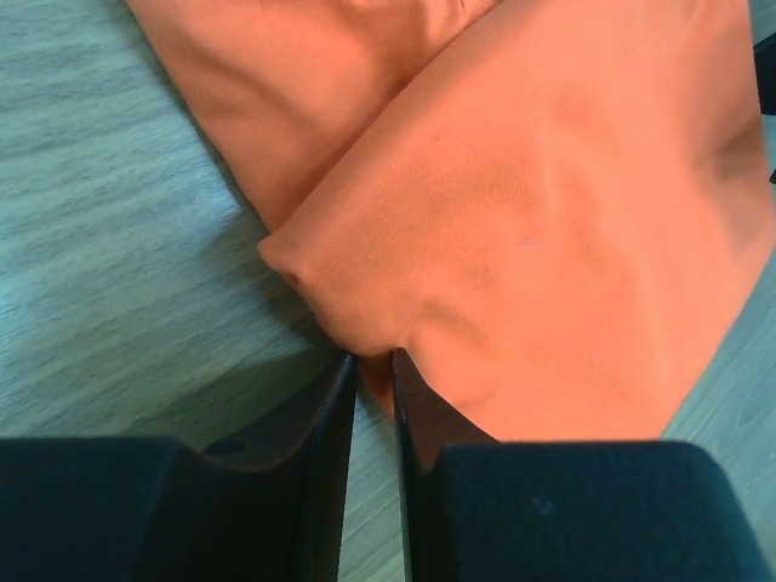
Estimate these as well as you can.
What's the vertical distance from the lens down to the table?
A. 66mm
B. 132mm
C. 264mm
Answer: B
